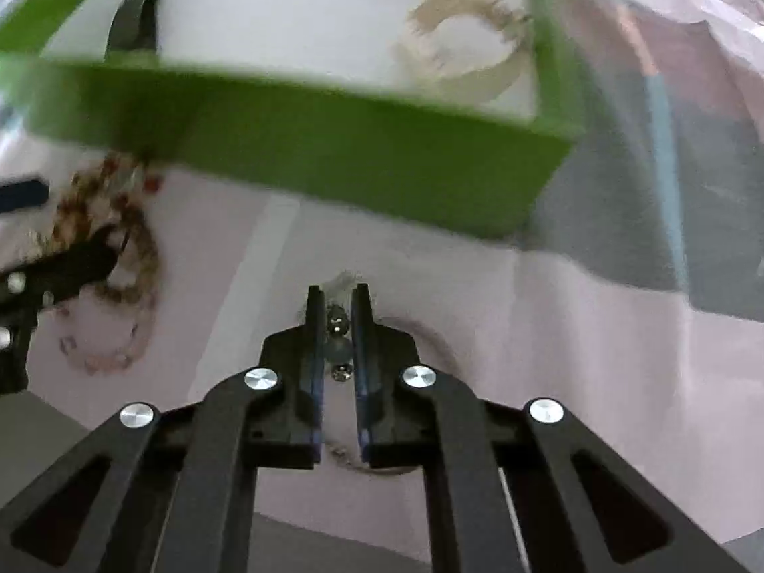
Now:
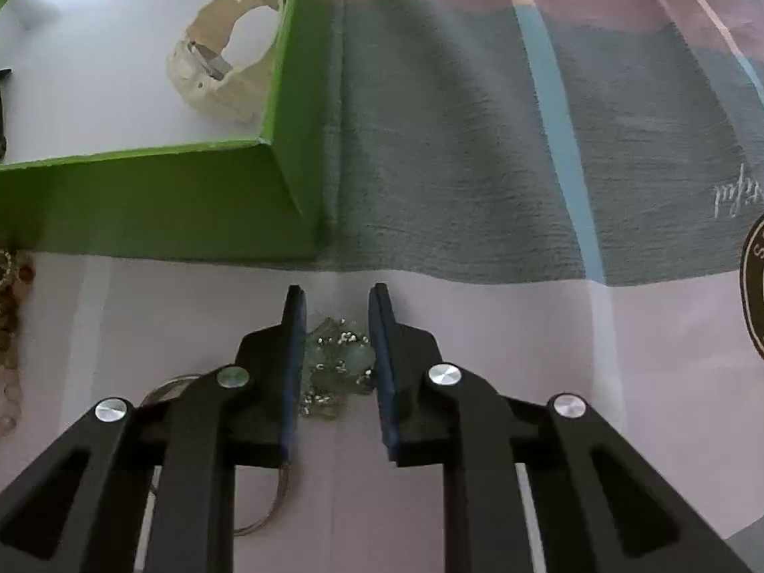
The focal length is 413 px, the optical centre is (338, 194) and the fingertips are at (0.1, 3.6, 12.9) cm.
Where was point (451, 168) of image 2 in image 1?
[597, 188]
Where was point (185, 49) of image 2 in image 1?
[420, 30]
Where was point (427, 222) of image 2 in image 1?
[581, 225]
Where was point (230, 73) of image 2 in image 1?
[472, 66]
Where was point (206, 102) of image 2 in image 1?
[444, 83]
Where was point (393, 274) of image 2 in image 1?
[558, 262]
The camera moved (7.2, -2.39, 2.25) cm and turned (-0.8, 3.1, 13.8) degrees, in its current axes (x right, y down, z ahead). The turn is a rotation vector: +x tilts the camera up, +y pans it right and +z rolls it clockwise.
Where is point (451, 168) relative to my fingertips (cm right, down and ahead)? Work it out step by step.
Same point in image 1: (597, 188)
Lens distortion: too large to triangulate
Depth by eye ≈ 16.0 cm
Right of the camera = (x - centre x) × depth / focal length = (451 - 338) × 16.0 / 413 = 4.4 cm
Down from the camera = (y - centre y) × depth / focal length = (168 - 194) × 16.0 / 413 = -1.0 cm
From the fingertips = (right, down, depth) - fingertips = (4.4, -1.0, 16.0) - (0.1, 3.6, 12.9) = (4.3, -4.6, 3.1) cm
Between the fingers? no
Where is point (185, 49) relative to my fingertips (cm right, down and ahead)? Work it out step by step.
Same point in image 1: (420, 30)
Lens distortion: too large to triangulate
Depth by eye ≈ 15.3 cm
Right of the camera ≈ -6.3 cm
Down from the camera ≈ -5.9 cm
From the fingertips = (right, down, depth) - fingertips = (-6.3, -5.9, 15.3) - (0.1, 3.6, 12.9) = (-6.4, -9.5, 2.4) cm
Between the fingers? no
